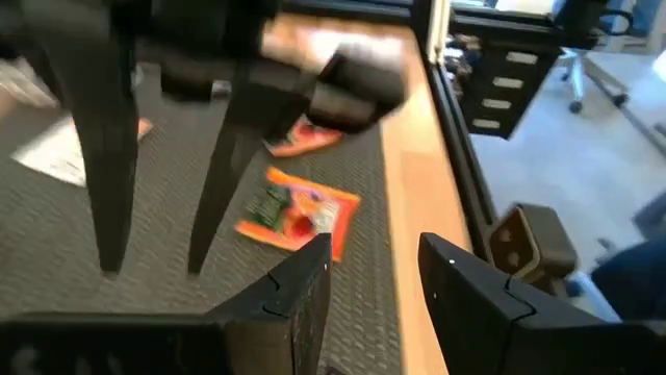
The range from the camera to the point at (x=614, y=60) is 250.0 centimeters.
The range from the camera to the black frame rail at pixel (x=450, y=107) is 39.8 centimeters.
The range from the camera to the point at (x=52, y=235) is 23.7 centimeters.
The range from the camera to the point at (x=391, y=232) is 27.4 centimeters.
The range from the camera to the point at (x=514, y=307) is 6.2 centimeters.
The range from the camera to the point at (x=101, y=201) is 12.1 centimeters.
